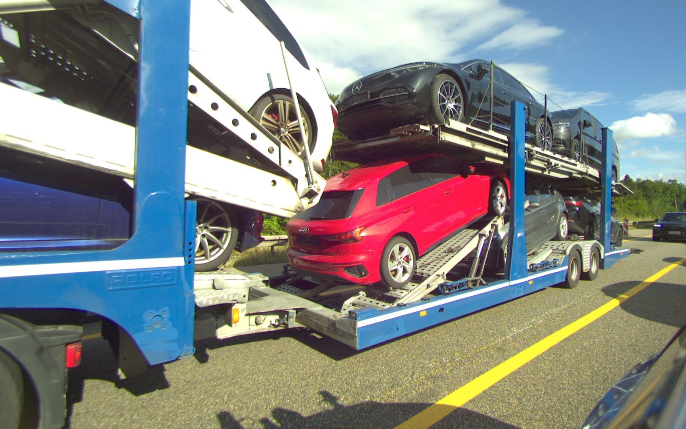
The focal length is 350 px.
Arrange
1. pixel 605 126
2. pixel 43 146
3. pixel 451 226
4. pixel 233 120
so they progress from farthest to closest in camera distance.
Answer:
pixel 605 126, pixel 451 226, pixel 233 120, pixel 43 146

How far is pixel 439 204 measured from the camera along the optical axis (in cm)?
489

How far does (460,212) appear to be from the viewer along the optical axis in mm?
5213

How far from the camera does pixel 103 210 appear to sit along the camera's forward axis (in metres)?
2.31

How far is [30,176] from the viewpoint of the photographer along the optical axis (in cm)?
207

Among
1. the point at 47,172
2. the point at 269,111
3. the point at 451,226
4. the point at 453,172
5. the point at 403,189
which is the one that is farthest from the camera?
the point at 453,172

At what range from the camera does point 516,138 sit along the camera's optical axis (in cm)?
546

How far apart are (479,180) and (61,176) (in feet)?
16.9

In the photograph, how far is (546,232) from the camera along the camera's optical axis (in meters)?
7.14

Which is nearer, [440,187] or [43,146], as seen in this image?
[43,146]

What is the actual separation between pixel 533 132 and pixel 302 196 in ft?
16.0

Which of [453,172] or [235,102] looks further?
[453,172]

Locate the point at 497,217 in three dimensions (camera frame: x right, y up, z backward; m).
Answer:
(2.47, -0.10, -5.51)

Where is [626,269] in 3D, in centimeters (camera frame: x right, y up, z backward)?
(749, -148, -923)

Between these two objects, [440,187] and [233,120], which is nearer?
[233,120]

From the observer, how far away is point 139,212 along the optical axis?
2.42 meters

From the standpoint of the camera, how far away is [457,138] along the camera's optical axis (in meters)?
4.56

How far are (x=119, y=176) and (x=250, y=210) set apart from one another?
37.7 inches

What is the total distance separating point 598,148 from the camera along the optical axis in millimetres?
9306

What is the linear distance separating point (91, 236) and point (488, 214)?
5.62 m

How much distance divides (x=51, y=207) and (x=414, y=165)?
13.1 ft

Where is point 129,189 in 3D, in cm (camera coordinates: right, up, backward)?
(-142, 14, -240)

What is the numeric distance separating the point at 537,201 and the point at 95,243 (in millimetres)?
7501
